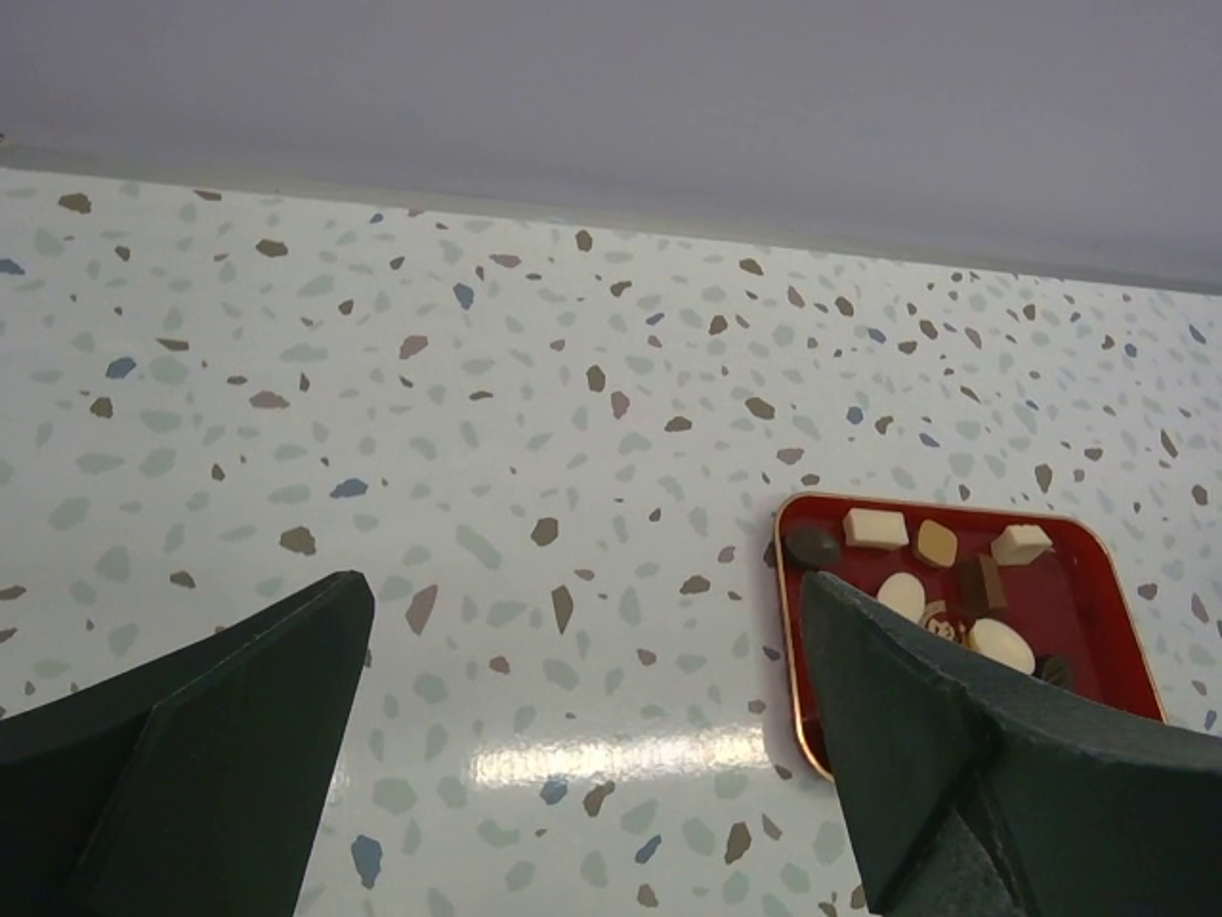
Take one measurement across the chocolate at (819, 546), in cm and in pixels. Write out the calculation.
Real size: about 3.5 cm
Edges: (783, 546), (839, 546)
Apparent size = 839 - 783 = 56 px
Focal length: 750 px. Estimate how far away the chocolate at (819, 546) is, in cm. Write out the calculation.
Depth = focal length * real size / apparent size = 750 * 3.5 / 56 = 46.9 cm
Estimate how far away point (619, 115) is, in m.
0.519
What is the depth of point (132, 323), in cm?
42.4
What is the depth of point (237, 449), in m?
0.403
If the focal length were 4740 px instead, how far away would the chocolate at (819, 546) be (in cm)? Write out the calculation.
Depth = focal length * real size / apparent size = 4740 * 3.5 / 56 = 296.2 cm
